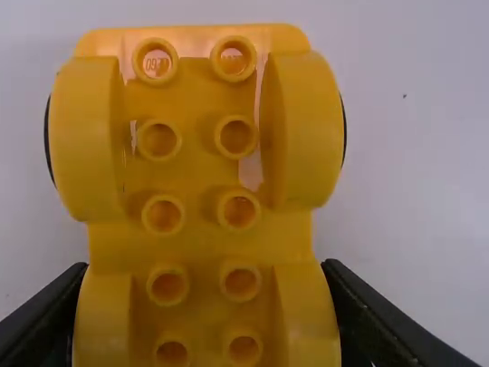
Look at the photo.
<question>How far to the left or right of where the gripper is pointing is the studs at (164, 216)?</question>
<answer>0.9 centimetres left, more or less.</answer>
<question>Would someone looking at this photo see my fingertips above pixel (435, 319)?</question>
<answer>Yes.</answer>
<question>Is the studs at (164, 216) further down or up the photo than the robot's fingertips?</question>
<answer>In the photo, the studs at (164, 216) appears further up.</answer>
